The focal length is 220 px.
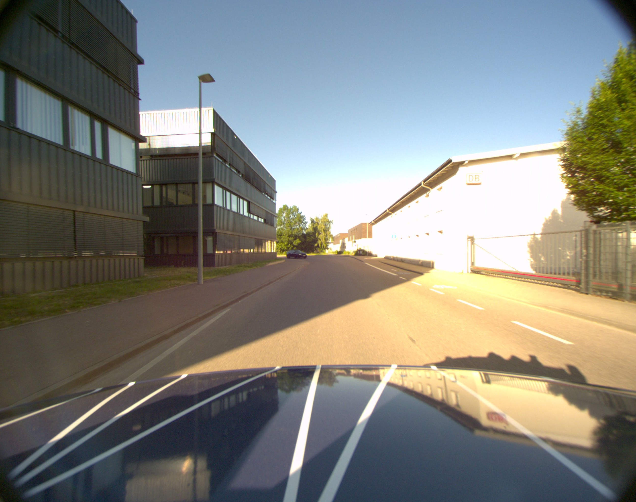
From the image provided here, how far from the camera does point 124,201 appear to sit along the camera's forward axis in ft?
30.1

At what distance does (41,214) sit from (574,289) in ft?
54.4

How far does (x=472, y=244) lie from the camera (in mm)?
12867

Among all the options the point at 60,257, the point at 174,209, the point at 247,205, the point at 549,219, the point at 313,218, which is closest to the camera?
the point at 60,257

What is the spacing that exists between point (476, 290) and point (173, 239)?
20738 mm

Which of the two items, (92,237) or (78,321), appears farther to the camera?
(92,237)

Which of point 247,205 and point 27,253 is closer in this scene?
point 27,253

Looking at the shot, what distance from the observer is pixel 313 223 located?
6783 cm

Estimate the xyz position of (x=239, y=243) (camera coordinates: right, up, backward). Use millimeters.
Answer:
(-7021, 926, -19691)

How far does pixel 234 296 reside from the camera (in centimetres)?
802

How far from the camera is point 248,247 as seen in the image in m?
21.6

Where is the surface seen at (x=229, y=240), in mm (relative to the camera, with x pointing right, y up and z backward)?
(-7081, 1058, -17656)

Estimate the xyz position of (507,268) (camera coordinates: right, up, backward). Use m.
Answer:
(10.86, -0.84, -12.91)

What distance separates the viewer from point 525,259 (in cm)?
1282

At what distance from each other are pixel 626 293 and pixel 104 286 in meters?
15.8

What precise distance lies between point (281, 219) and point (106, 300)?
54976 millimetres

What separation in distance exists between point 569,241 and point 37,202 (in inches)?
916

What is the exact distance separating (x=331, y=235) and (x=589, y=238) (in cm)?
6140

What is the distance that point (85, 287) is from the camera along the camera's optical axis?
7.67 m

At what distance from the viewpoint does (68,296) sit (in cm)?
646

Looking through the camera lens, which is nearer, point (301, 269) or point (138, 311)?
point (138, 311)

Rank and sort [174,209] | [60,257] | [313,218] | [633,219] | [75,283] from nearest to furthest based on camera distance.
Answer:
[633,219] → [60,257] → [75,283] → [174,209] → [313,218]

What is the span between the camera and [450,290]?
9.05m
